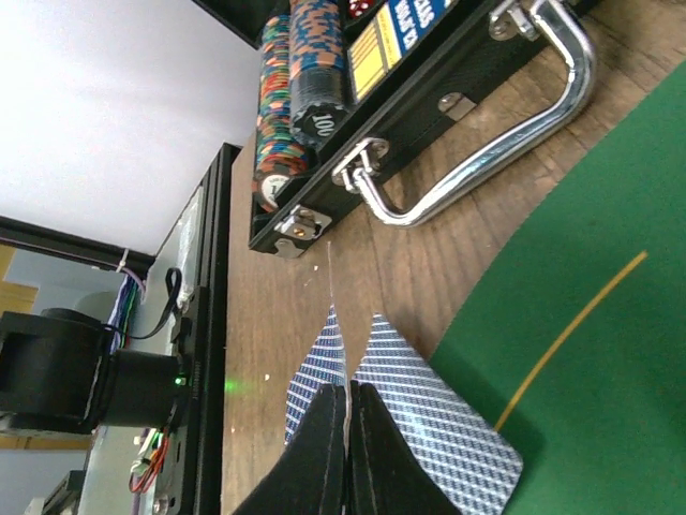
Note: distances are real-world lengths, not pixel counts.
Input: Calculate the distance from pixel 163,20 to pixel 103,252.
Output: 0.402 metres
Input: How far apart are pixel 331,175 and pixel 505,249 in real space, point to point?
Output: 0.097 metres
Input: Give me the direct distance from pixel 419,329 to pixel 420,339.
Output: 0.004 metres
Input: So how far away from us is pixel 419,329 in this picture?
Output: 0.173 metres
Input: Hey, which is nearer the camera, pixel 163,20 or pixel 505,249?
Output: pixel 505,249
